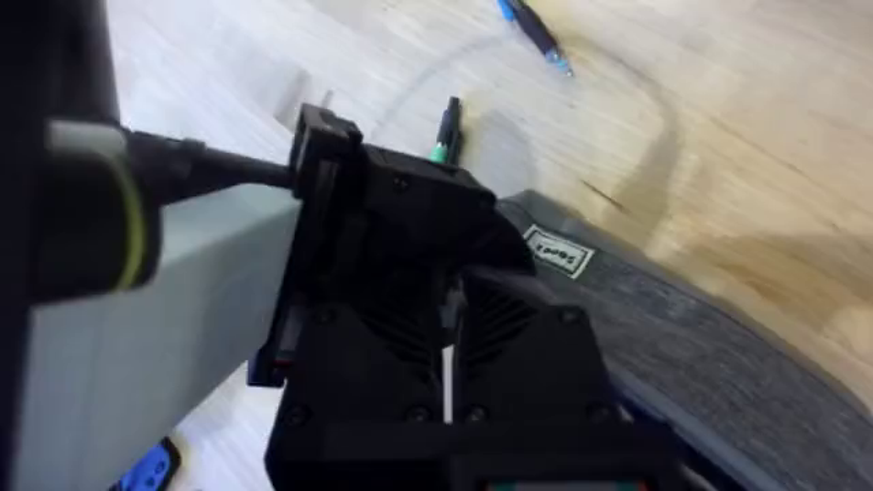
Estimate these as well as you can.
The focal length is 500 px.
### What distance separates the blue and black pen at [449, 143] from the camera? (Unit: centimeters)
33.1

